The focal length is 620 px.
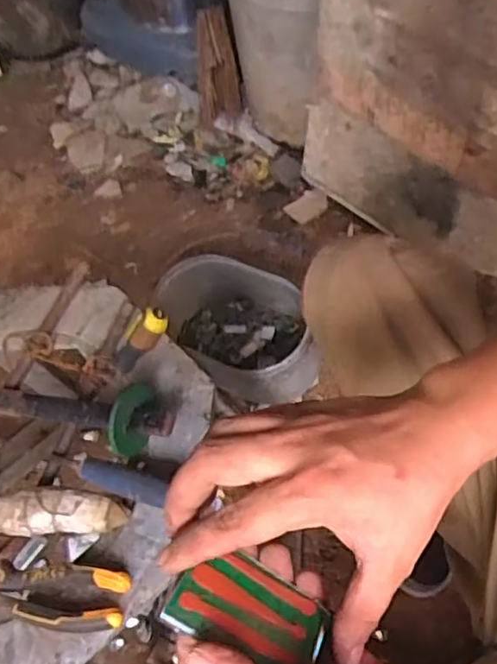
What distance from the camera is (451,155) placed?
2.933ft

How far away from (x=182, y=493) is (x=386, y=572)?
0.335 ft

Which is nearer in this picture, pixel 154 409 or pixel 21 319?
pixel 154 409

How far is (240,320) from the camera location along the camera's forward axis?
1.011m

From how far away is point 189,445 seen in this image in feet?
1.853

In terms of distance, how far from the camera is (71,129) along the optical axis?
4.702 feet

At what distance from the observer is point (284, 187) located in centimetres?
127.5

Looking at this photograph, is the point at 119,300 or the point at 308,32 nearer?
the point at 119,300

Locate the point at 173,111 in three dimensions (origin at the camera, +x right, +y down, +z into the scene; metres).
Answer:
(-0.152, -0.466, 1.426)

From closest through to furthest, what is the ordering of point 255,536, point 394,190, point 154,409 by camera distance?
point 255,536, point 154,409, point 394,190

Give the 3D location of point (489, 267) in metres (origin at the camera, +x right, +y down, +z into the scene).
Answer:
(0.363, -0.094, 0.907)

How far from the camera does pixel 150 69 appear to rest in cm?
142.6

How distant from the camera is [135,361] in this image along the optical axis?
2.022ft

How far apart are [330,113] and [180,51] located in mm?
468

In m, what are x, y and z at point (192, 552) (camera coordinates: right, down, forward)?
(-0.024, 0.098, 0.272)

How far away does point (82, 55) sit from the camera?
5.168ft

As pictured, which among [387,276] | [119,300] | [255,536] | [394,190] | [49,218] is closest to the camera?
[255,536]

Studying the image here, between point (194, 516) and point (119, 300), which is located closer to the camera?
point (194, 516)

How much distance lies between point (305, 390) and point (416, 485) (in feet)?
2.167

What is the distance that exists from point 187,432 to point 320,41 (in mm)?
730

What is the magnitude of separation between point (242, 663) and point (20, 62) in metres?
1.604

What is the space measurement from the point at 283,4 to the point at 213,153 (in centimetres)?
34.4

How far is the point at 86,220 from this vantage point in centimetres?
126.4
